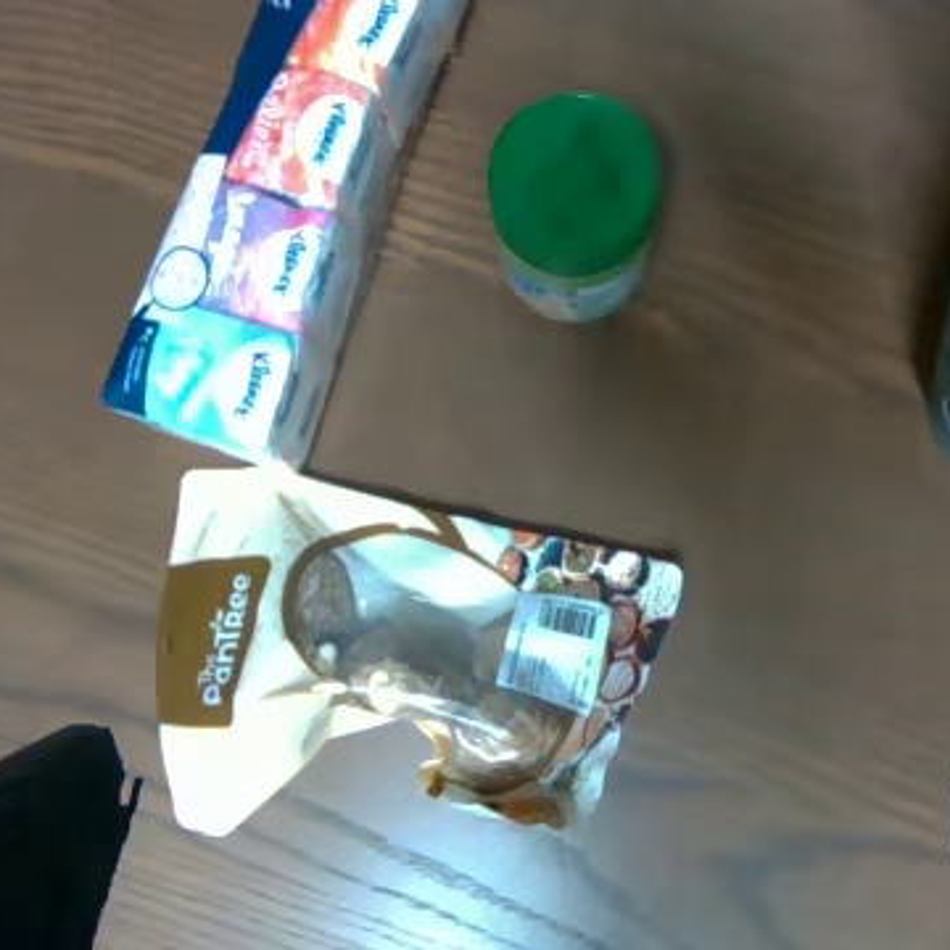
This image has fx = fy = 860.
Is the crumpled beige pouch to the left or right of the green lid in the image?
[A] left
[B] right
A
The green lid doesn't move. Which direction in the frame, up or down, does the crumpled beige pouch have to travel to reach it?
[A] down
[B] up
B
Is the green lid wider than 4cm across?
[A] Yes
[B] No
A
